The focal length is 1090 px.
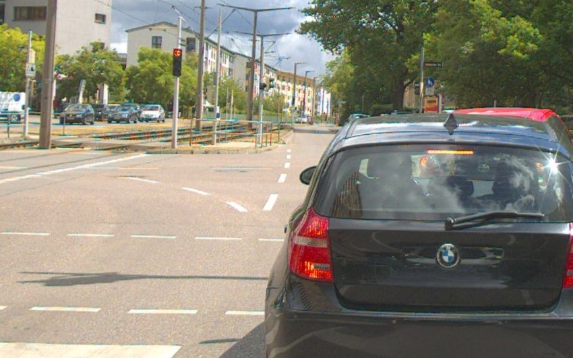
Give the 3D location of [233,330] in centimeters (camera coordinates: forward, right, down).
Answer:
(752, -35, 97)

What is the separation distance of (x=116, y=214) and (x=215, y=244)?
3198 mm

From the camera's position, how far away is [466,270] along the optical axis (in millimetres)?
4496

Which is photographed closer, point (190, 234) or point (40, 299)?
point (40, 299)

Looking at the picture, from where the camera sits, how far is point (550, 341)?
4.45 metres

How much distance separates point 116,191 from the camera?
744 inches

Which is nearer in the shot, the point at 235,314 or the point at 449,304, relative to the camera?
the point at 449,304

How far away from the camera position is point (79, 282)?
30.0ft

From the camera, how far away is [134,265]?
1006 cm

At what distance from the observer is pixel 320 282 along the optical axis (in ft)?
15.3

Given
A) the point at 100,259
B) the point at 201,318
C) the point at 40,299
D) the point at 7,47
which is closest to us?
the point at 201,318

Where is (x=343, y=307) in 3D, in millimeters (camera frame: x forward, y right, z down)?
(4780, 250, 530)

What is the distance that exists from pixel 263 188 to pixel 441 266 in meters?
15.4

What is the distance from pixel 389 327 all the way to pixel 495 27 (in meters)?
41.1

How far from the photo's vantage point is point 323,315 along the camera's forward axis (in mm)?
4656

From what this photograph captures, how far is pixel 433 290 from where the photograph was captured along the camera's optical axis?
4550mm

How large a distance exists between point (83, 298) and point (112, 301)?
0.77 ft

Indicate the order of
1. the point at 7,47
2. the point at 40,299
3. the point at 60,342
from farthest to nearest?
the point at 7,47 → the point at 40,299 → the point at 60,342

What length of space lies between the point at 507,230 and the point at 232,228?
880 cm

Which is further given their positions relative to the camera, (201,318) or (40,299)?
(40,299)

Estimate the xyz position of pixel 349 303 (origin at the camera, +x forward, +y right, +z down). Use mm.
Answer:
(4555, 262, 488)

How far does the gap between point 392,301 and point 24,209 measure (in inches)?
445

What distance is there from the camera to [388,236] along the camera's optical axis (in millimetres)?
4607
